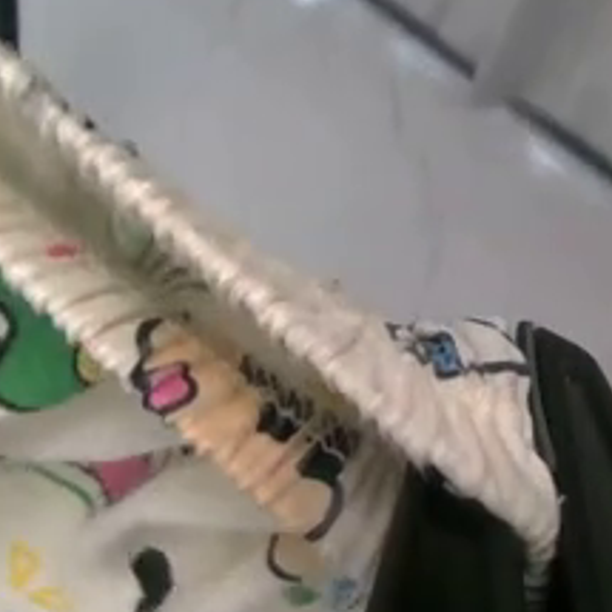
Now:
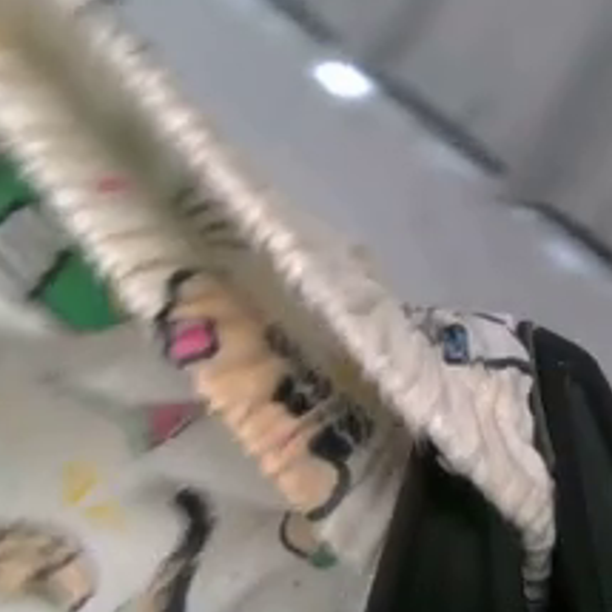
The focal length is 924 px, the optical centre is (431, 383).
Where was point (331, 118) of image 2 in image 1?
[286, 22]
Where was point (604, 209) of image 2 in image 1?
[583, 106]
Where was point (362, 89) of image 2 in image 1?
out of view
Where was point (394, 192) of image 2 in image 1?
[359, 95]
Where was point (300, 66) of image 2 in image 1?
out of view
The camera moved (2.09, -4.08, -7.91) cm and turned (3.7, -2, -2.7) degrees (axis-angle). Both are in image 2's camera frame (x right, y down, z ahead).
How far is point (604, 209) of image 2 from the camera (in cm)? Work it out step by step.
Same point in image 1: (583, 106)
Lens distortion: small
With the camera's turn undone = (583, 106) rotated by (-3.7, 2, 2.7) degrees = (625, 176)
Disparity in y = 176 - 209 = -33 px
Pixels from centre = 176 - 383 = -207 px
Depth = (focal length * move down - pixels from centre * move ahead) / disparity = (924 * (-4.08) - (-207) * (-7.91)) / (-33) = (-3769.92 - 1637.37) / (-33) = -5407.29 / (-33) = 163.9 cm
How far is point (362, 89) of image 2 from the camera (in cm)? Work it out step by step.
Same point in image 1: out of view, so can't triangulate
Depth ≈ 170.8 cm
